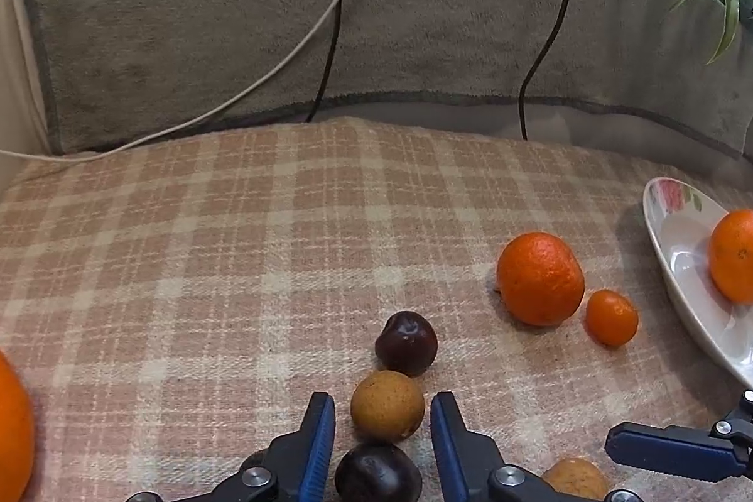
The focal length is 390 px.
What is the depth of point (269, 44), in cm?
19.6
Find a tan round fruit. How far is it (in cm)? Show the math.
Location: (389, 406)
Opposite edges: (387, 370), (387, 441)
Size in pixels = 441 − 370 = 71 px
Physical size ≈ 2.3 cm
Depth = focal length × physical size / size in pixels = 390 × 2.3 / 71 = 12.6 cm
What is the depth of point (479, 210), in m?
0.20
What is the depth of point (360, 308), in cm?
16.0
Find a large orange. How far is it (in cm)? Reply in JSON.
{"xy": [539, 276], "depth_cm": 14.5}
